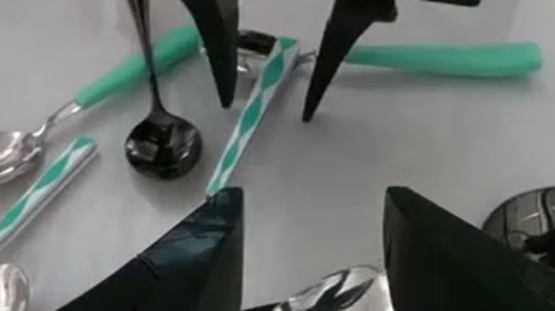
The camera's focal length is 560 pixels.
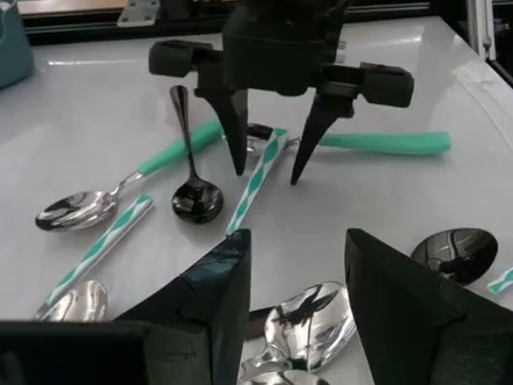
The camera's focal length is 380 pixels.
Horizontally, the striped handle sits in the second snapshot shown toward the left.
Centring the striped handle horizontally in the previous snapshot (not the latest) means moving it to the right.
